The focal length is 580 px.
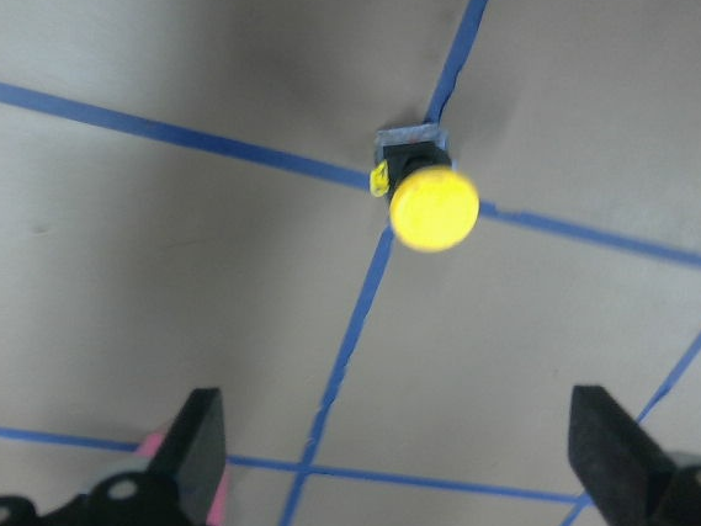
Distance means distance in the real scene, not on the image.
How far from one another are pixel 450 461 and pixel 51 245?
1.054 feet

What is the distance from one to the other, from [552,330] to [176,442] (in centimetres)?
32.4

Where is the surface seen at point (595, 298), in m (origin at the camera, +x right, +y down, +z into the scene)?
(0.162, 0.024, 0.380)

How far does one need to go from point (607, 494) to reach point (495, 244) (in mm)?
239

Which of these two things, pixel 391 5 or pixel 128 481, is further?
pixel 391 5

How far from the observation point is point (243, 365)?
381 millimetres

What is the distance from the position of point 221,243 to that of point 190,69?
0.10 metres

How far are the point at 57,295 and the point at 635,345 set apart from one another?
0.38 meters

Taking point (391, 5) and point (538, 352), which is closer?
point (391, 5)

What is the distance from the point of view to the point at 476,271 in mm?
359

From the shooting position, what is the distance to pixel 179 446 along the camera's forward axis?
11.4 cm

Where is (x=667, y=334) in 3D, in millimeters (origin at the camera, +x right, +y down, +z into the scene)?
(221, 50, 402)

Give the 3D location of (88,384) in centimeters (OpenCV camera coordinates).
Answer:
(-17.1, 8.0, 37.8)

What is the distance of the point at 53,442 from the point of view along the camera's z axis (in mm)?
401

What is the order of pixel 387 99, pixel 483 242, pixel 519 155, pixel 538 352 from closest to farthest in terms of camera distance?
1. pixel 387 99
2. pixel 519 155
3. pixel 483 242
4. pixel 538 352

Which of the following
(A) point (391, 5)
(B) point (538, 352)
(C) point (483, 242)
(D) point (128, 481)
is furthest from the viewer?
(B) point (538, 352)

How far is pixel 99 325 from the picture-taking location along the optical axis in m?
0.35

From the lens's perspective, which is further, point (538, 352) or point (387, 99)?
point (538, 352)

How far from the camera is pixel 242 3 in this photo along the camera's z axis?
0.27 metres

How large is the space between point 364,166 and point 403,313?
0.10m

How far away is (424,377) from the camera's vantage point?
40.2 cm

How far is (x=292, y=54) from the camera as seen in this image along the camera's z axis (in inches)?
11.06

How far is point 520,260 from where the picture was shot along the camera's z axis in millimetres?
358
